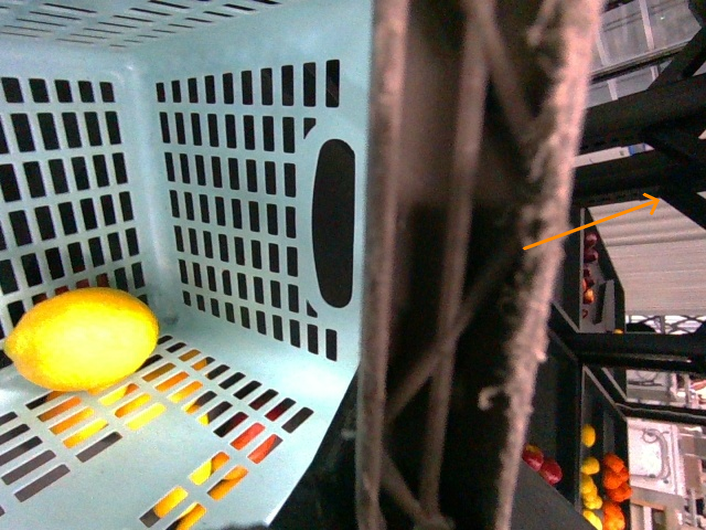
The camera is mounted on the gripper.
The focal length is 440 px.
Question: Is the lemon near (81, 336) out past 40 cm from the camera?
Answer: No

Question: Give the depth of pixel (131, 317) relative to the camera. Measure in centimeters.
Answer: 27 cm

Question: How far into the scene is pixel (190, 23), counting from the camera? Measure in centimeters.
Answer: 23 cm

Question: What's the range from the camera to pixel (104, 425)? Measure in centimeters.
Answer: 26 cm

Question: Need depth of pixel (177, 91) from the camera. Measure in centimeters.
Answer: 28 cm

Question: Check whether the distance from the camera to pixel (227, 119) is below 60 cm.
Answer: Yes

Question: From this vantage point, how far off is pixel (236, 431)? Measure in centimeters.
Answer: 26 cm

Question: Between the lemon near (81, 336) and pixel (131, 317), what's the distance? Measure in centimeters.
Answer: 3 cm

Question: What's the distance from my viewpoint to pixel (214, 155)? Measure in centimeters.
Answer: 28 cm

